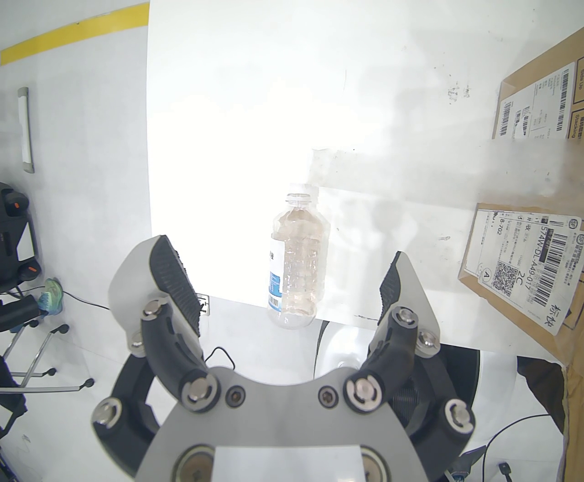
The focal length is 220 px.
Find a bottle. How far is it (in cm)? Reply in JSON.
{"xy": [299, 231], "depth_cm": 22.7}
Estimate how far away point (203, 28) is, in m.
0.269
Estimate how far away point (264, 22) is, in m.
0.253
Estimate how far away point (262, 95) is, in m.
0.273
